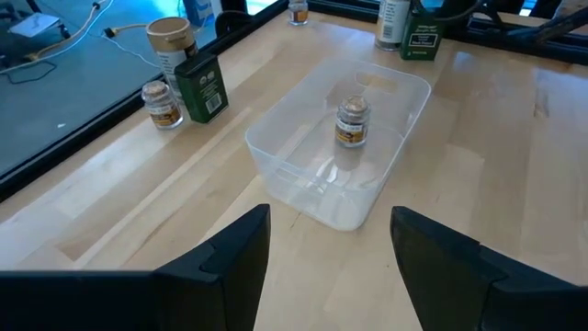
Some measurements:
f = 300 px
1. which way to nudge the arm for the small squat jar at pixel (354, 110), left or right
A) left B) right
B) right
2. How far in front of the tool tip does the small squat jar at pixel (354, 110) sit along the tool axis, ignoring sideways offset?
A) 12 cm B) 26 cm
B) 26 cm
